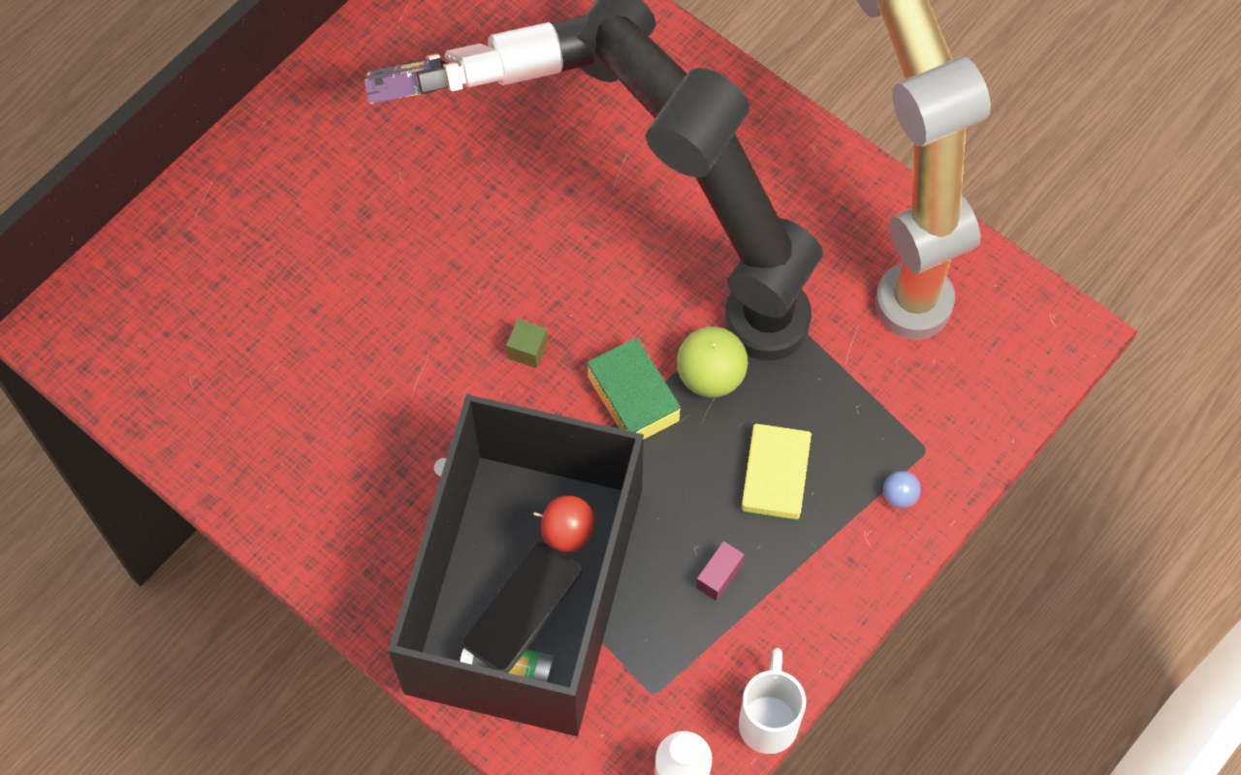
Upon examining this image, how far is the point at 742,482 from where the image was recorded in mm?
2385

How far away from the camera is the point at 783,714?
227.0 centimetres

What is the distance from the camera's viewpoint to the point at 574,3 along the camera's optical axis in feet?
8.706

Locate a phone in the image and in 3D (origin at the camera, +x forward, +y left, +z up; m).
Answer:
[523,606], at (2.254, 0.107, -0.241)

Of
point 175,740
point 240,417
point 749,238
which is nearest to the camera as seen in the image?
point 749,238

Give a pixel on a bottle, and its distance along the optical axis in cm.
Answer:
[683,756], 211.6 cm

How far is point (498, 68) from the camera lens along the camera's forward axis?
7.915ft

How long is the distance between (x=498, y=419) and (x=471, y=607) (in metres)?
0.222

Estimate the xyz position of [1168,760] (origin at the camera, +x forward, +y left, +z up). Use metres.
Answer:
(2.028, -0.542, -0.369)

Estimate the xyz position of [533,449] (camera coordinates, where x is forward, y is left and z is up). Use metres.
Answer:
(2.326, 0.098, -0.070)

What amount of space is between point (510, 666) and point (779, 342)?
50.9cm

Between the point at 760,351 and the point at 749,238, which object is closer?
the point at 749,238

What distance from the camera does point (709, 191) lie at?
2.202m

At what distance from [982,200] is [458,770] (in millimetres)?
1341

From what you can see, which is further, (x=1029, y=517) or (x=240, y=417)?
(x=1029, y=517)

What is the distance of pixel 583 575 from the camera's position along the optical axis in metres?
2.336

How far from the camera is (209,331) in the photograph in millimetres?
2464

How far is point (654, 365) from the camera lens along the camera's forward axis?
240.1 cm

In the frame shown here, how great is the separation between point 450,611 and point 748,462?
1.255 feet
